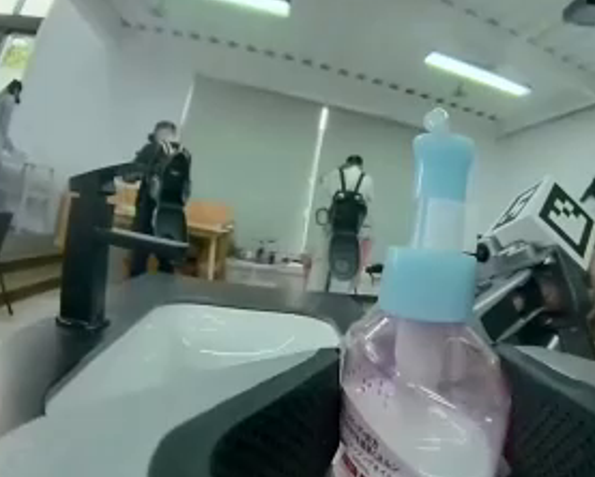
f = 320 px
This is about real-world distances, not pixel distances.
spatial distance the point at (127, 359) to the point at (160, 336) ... 10.7 cm.
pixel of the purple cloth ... Not in this picture.
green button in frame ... Nope.
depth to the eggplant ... Not in this picture.
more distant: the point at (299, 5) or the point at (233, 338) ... The point at (299, 5).
